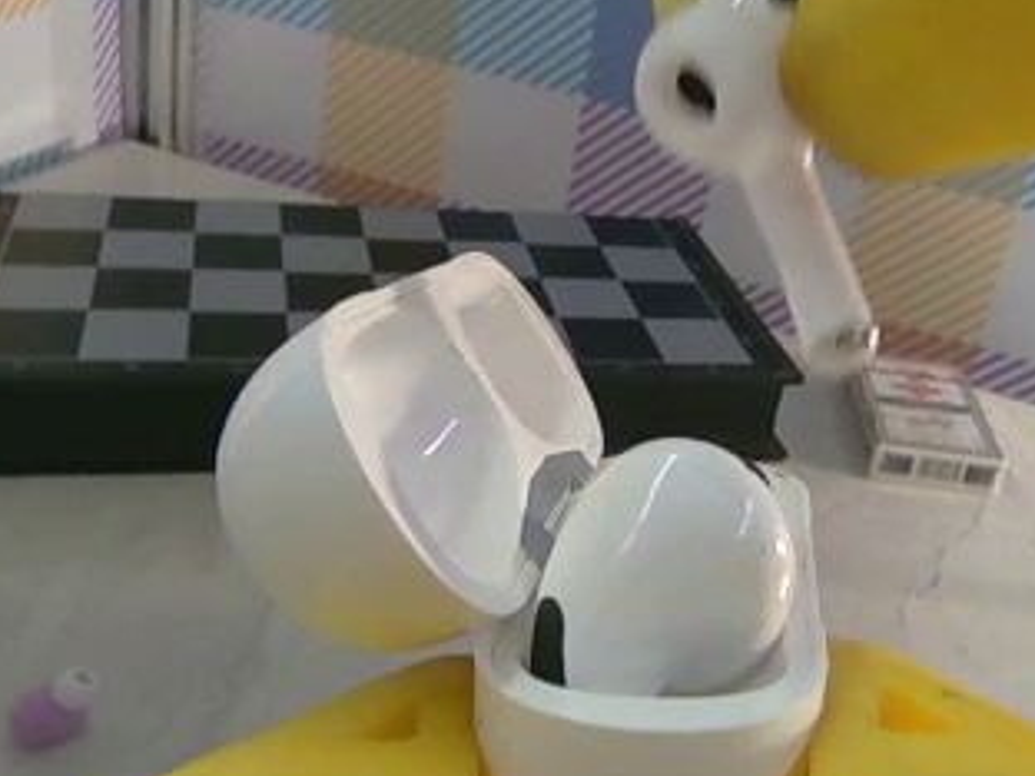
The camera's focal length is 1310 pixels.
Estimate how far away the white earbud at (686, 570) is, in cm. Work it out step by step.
Actual size: about 1.4 cm
Opposite edges: (553, 556), (794, 582)
Size in the image = sqrt((794 - 553)^2 + (582 - 556)^2) = 242 px
Depth = focal length * actual size / size in the image = 1310 * 1.4 / 242 = 7.6 cm
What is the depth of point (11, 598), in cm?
42.9
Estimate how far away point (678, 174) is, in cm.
78.9
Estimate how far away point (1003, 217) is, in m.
0.73
